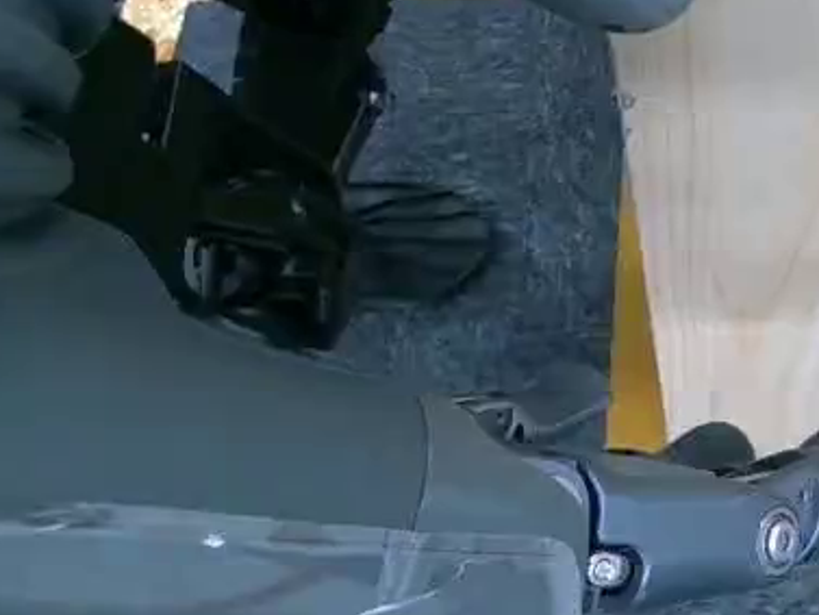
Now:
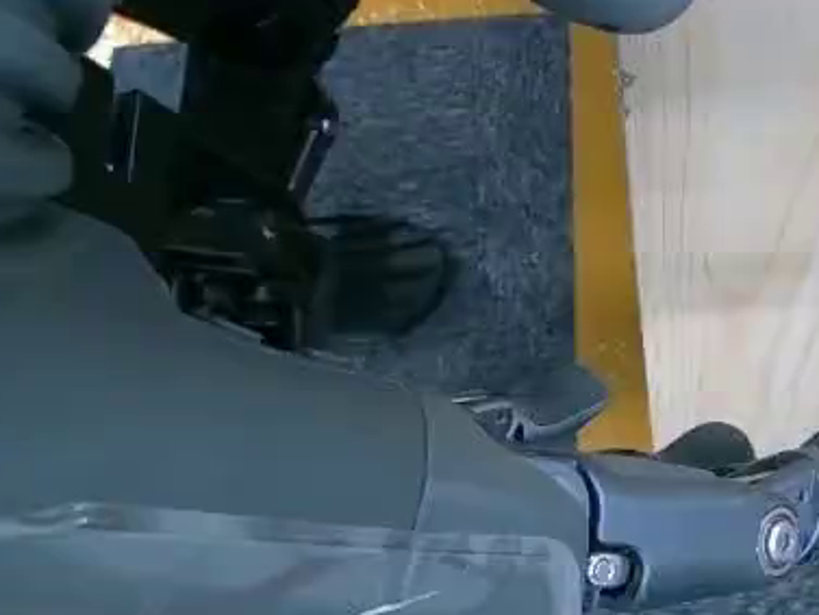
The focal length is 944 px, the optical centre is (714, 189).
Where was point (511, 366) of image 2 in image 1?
[547, 344]
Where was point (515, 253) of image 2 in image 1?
[560, 230]
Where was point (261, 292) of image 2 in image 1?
[289, 267]
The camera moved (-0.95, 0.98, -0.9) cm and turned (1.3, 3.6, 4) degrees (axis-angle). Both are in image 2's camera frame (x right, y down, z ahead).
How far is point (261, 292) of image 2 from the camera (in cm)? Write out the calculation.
In image 1: (289, 267)
Lens distortion: small
Corrected for the turn = (289, 267) rotated by (-1.3, -3.6, -4) degrees = (222, 324)
Shift in x = 222 − 261 = -39 px
Pixels from centre = 222 − 714 = -492 px
Depth = (focal length × move right − pixels from centre × move ahead) / shift = (944 × (-0.95) − (-492) × (-0.9)) / (-39) = (-896.8 − 442.8) / (-39) = -1339.6 / (-39) = 34.3 cm
